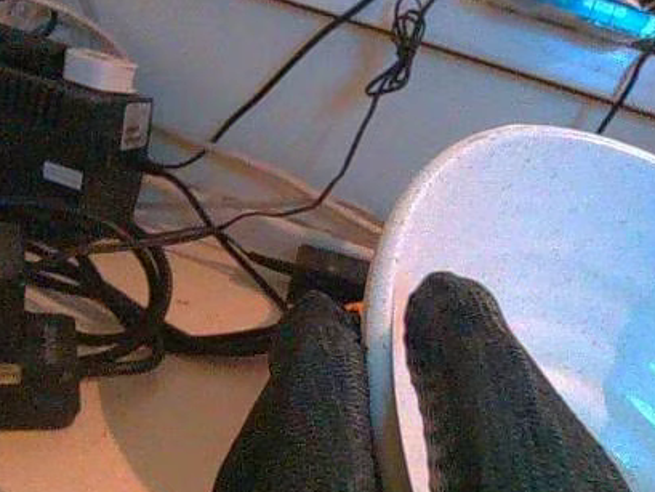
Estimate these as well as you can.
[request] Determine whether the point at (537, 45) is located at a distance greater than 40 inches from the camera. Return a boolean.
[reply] false
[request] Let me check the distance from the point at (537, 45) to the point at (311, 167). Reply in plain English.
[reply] It comes to 7.2 inches.
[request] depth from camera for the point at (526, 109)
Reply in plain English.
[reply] It's roughly 18.4 inches from the lens.
